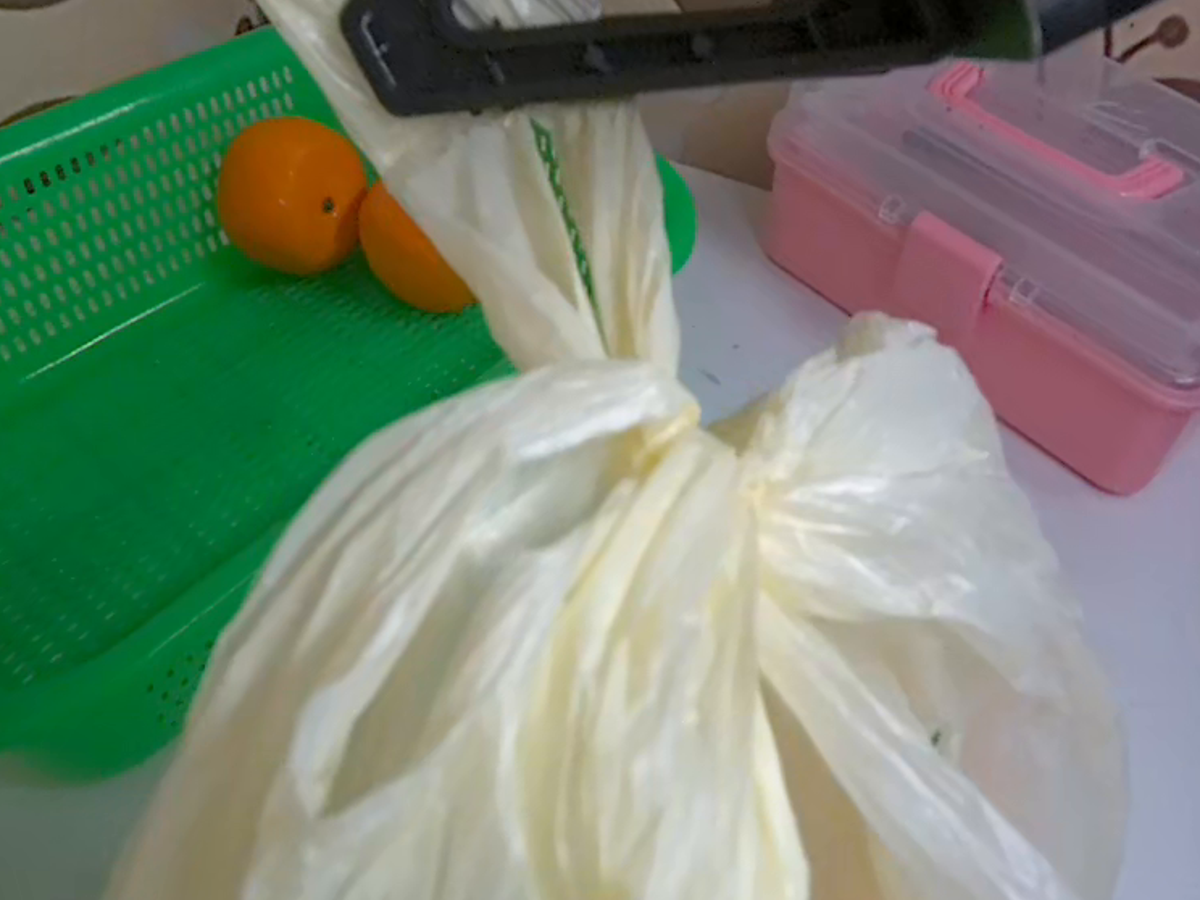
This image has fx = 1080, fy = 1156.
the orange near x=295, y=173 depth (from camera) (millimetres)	538
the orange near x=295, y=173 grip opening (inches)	2.7
